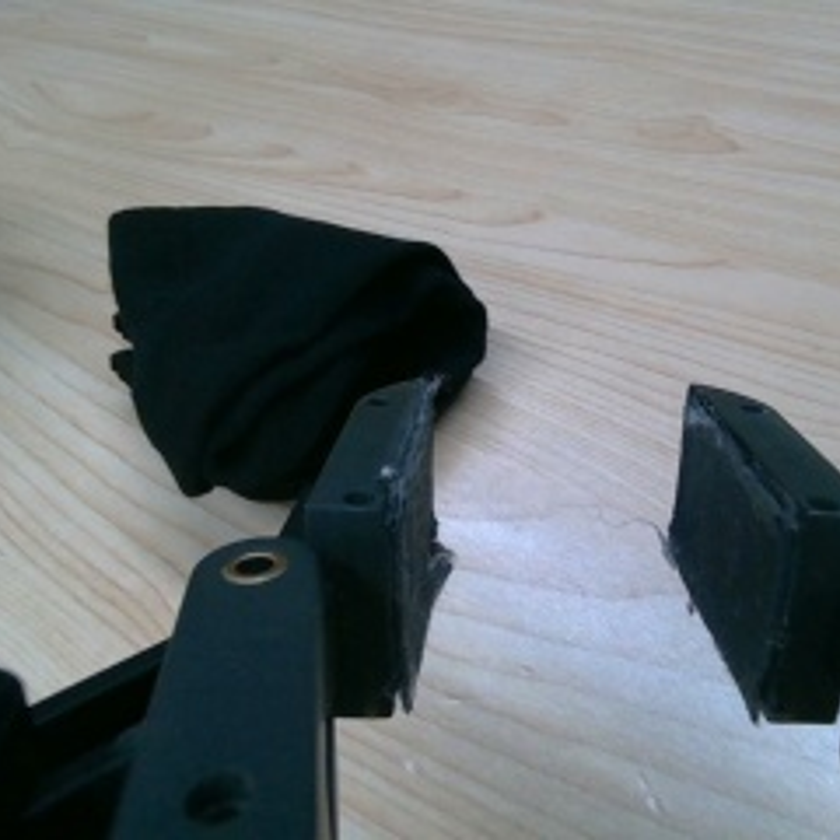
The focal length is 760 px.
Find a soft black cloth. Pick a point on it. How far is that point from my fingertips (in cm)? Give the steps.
Where the fingertips would meet: at (555, 464), depth ≈ 11.2 cm
Soft black cloth: at (288, 313), depth ≈ 17.7 cm
Ahead = object depth - fingertip depth = 17.7 - 11.2 = 6.5 cm
Right of the fingertips ≈ -5.7 cm
Down from the fingertips ≈ -3.1 cm
Distance = √(ahead² + right² + down²) = √(6.5² + (-5.7)² + (-3.1)²) = 9.2 cm
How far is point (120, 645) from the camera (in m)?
0.17
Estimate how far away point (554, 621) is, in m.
0.17
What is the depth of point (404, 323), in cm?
18.4
